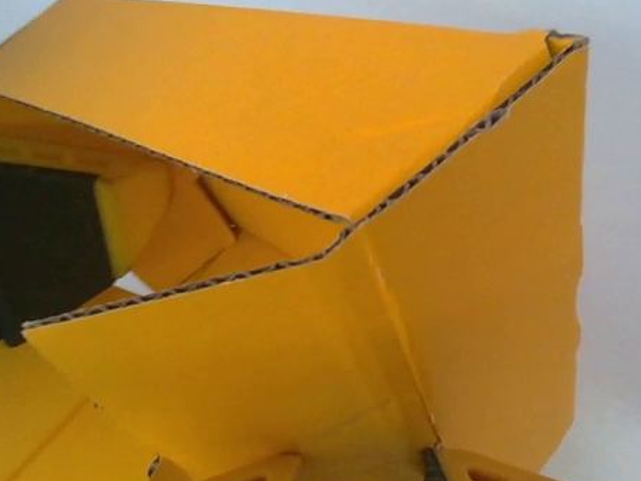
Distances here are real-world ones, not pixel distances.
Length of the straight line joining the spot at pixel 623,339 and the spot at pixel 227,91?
About 16.2 cm

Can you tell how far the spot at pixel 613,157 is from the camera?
About 21.3 cm

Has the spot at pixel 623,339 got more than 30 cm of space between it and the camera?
No

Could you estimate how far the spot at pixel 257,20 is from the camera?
About 11.3 cm

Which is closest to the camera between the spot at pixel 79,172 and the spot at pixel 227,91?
The spot at pixel 227,91

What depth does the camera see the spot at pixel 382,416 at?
About 8.3 cm

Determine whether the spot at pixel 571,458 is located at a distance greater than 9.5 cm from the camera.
Yes

